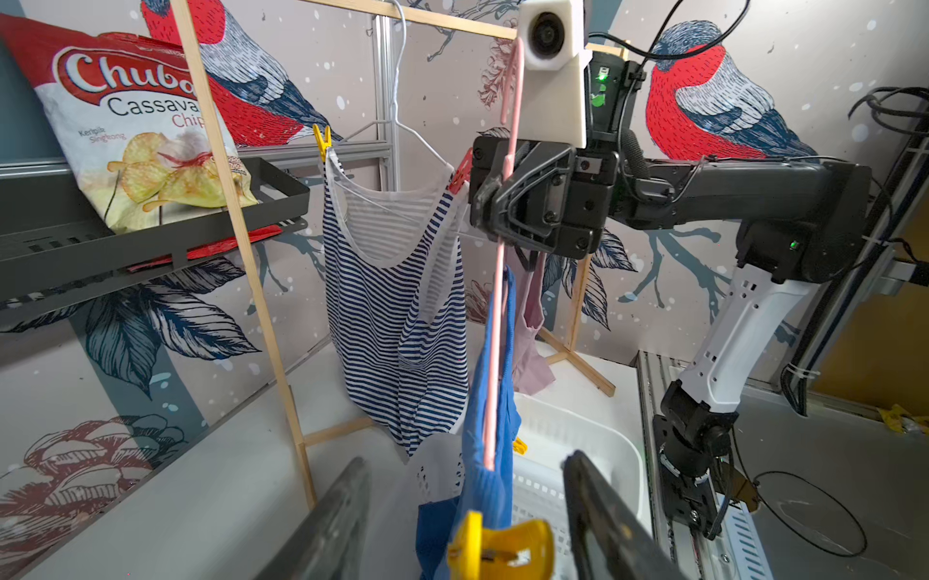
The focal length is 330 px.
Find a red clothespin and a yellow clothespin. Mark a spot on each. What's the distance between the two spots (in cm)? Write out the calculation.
Red clothespin: pixel (459, 176), depth ~ 38.0 cm
Yellow clothespin: pixel (488, 554), depth ~ 9.0 cm
Offset in the image plane ~ 18.8 cm
Depth offset = 38.0 - 9.0 = 29.0 cm
Distance = sqrt(offset in the image plane**2 + depth offset**2) = sqrt(18.8**2 + 29.0**2) = 34.6 cm
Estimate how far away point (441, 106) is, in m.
0.807
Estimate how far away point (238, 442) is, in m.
0.552
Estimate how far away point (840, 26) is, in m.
0.519
